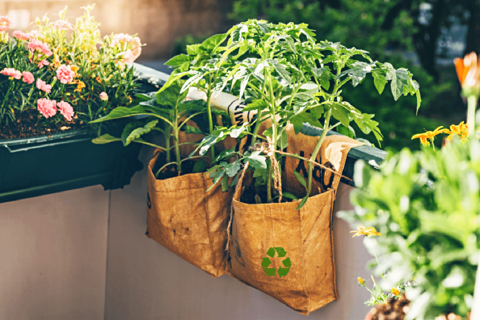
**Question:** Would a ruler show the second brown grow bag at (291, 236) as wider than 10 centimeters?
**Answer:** Yes

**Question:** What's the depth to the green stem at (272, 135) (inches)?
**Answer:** 47.2 inches

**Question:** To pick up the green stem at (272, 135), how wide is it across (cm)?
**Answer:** 0.7 centimeters

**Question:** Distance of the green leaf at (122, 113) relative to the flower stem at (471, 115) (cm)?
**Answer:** 69.6 centimeters

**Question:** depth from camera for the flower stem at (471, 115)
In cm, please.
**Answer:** 82.2 centimeters

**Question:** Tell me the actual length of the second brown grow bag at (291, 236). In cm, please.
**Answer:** 30.3 centimeters

